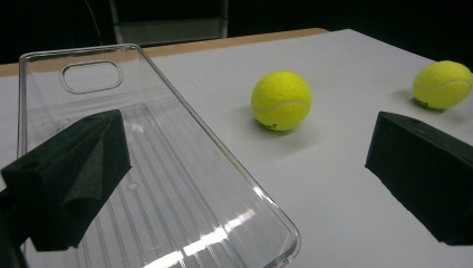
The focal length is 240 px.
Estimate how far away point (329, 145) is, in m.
0.270
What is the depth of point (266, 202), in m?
0.112
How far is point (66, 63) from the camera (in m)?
0.233
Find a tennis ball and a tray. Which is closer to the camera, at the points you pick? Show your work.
Tennis ball: at (281, 96), depth ≈ 24.4 cm
Tray: at (190, 214), depth ≈ 18.8 cm
Depths: 18.8 < 24.4
Answer: tray
